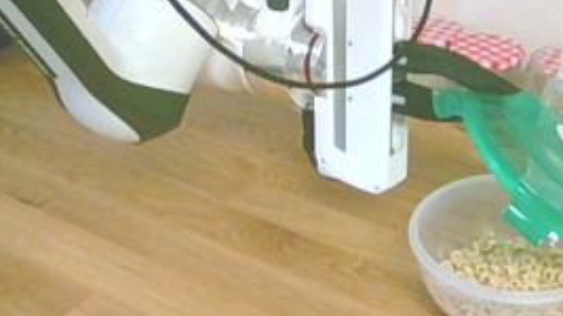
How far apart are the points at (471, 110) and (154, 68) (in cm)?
23.4
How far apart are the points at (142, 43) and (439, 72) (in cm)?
21.9
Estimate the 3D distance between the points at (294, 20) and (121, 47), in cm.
13.2
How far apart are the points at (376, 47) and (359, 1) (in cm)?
3.7
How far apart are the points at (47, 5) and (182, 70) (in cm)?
13.4
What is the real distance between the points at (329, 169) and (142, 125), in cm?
16.1
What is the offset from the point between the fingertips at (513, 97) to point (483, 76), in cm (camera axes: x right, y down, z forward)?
-2.2, -1.5, -0.1
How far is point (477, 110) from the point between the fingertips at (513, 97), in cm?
2.8
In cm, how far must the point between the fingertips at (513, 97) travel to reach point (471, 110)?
3.2
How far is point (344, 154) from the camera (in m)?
0.672
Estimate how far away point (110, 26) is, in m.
0.595
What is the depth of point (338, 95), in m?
0.660
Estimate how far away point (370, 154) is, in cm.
65.7
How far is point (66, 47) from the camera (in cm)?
52.2
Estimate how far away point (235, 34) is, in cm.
66.4
